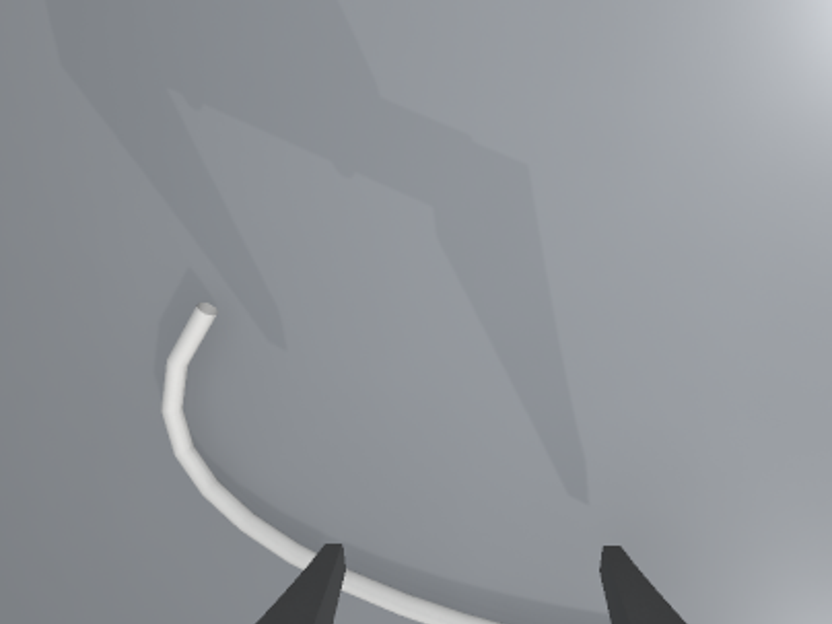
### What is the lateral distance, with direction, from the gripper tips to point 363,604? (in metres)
left 0.036 metres

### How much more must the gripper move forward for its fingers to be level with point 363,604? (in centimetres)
about 2.1 centimetres

